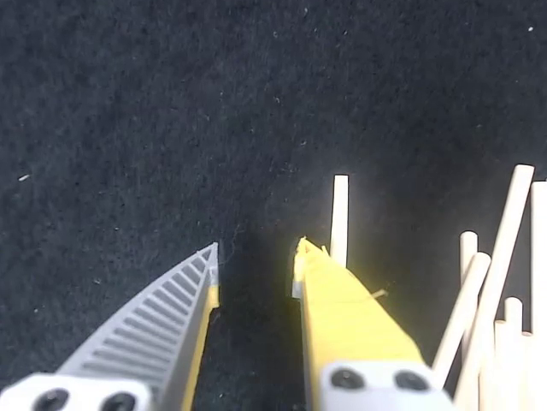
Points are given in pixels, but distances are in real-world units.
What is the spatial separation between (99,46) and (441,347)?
0.157 m

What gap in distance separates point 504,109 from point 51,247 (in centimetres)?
16.4

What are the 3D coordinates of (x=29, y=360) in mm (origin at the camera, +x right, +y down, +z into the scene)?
(-77, 53, 129)

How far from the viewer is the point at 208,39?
12.8 centimetres

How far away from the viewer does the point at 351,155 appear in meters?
0.136

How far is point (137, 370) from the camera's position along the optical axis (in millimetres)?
74

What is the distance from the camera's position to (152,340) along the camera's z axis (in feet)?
0.269

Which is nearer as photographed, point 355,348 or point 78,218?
point 355,348

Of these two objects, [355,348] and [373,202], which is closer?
[355,348]

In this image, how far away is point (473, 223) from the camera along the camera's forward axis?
14.4 cm

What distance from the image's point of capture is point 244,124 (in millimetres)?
131

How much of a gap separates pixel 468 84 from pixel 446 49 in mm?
15

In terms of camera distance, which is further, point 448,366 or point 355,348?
point 448,366

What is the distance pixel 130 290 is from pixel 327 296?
6.8cm

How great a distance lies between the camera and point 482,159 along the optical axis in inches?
5.59

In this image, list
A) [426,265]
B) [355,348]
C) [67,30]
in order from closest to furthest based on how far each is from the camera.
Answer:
[355,348], [67,30], [426,265]

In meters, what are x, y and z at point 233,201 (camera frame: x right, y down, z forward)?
(-0.010, 0.000, 0.133)

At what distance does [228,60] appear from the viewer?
0.129 meters

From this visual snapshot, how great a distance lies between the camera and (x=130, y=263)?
130mm

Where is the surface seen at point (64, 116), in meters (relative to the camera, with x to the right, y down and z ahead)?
(-0.064, -0.027, 0.125)

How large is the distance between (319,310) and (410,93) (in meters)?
0.085

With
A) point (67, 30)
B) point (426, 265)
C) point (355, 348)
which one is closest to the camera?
point (355, 348)

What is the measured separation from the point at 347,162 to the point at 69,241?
97 millimetres
